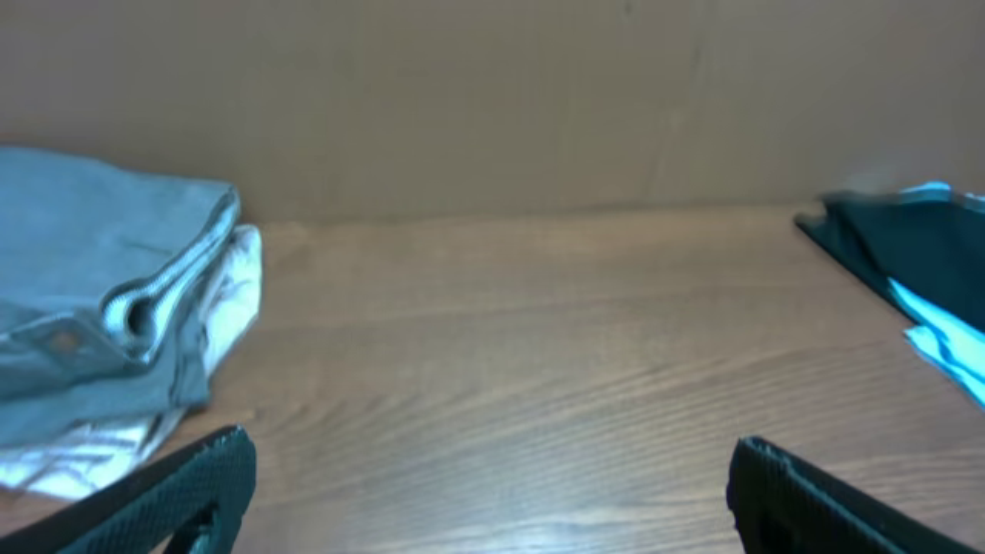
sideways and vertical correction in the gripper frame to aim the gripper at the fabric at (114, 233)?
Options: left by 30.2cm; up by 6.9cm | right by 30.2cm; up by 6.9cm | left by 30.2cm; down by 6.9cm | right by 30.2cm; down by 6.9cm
left by 30.2cm; down by 6.9cm
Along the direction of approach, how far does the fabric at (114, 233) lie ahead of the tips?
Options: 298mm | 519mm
298mm
